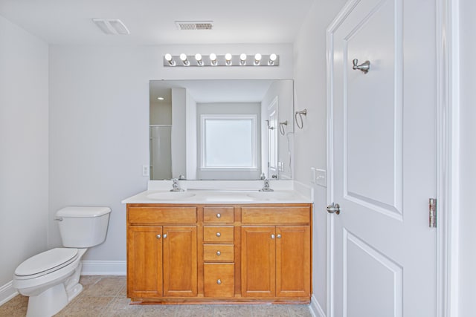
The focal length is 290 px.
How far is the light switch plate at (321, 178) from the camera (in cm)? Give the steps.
Edges: (321, 168), (321, 186)
Real span ~ 11.4 cm
Apparent span = 186 - 168 = 18 px
Distance from the camera = focal length * real span / apparent span = 290 * 11.4 / 18 = 183.7 cm
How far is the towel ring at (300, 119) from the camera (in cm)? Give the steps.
Edges: (305, 108), (300, 129)
Real span ~ 17.5 cm
Apparent span = sqrt((305 - 300)**2 + (129 - 108)**2) = 22 px
Distance from the camera = focal length * real span / apparent span = 290 * 17.5 / 22 = 230.7 cm
